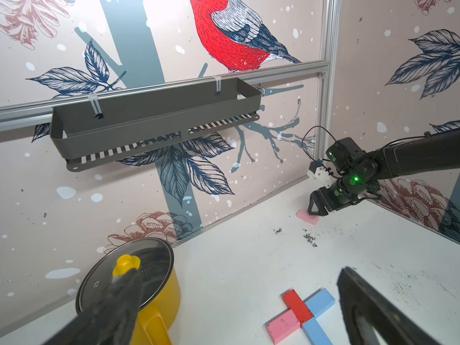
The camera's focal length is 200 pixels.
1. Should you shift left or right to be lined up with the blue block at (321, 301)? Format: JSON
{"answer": "right"}
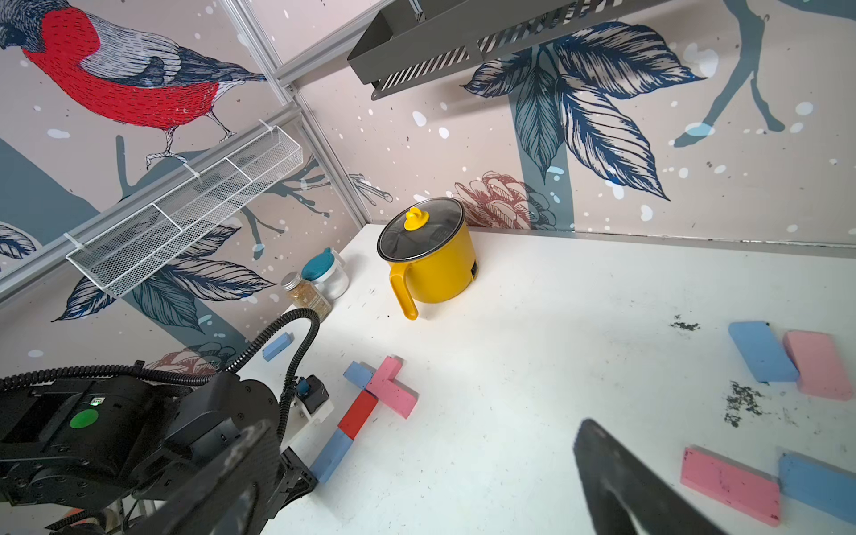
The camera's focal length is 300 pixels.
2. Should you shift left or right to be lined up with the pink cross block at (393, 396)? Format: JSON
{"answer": "left"}
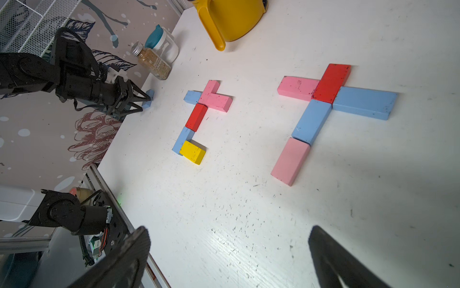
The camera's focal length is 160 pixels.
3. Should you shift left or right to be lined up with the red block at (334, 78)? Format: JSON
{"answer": "right"}
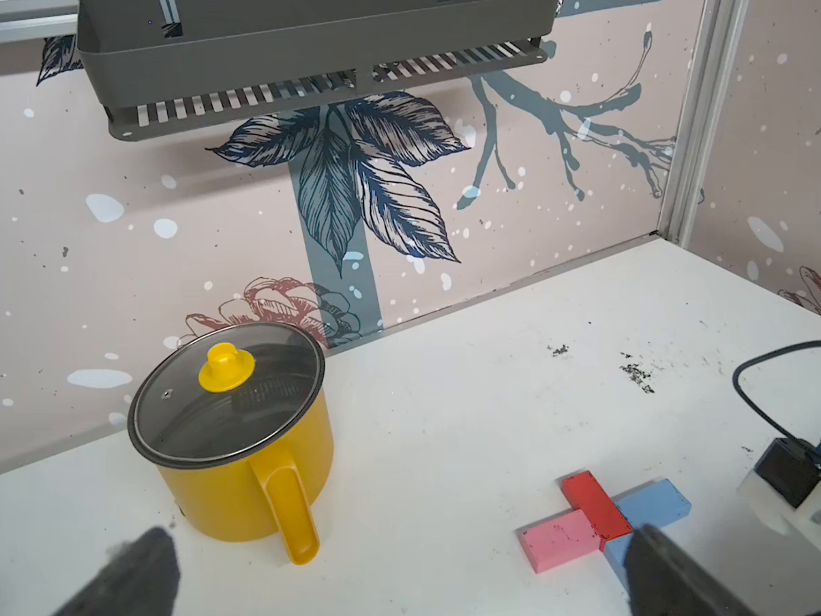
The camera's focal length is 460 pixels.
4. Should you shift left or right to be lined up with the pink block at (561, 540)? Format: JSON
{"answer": "right"}
